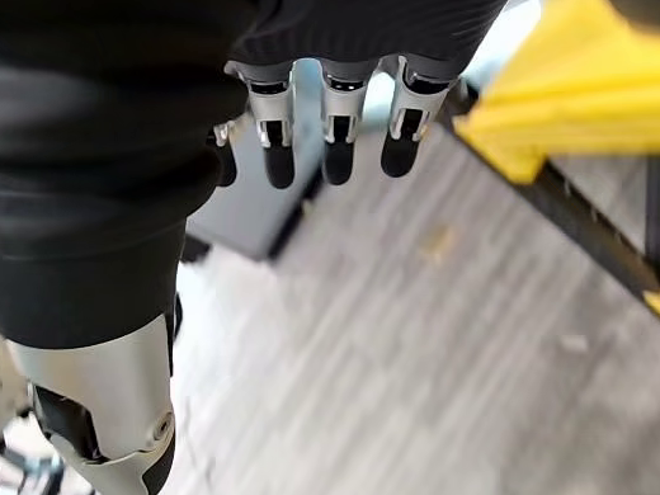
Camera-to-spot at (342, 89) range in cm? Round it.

14 centimetres.

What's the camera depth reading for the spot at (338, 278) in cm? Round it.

144 centimetres.

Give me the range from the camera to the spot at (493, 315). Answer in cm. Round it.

87 centimetres.

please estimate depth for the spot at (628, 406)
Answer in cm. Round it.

63 centimetres.

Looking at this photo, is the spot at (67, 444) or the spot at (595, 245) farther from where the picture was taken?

The spot at (595, 245).

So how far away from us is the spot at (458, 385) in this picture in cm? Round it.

86 centimetres.

